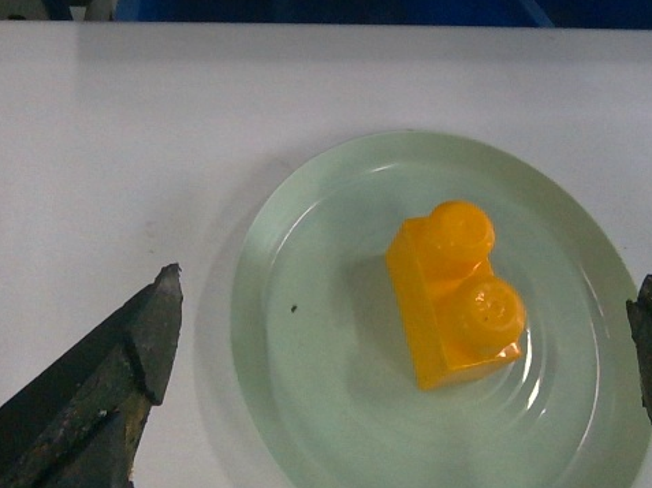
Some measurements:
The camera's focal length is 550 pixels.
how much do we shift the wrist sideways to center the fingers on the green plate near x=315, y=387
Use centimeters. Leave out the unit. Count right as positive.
-2.5
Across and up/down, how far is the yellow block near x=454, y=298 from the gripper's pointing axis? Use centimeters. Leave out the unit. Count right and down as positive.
+2.7, +7.0
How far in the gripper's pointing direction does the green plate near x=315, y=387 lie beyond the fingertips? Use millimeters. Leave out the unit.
71
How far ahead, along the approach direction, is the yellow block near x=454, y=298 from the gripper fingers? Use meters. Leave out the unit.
0.077
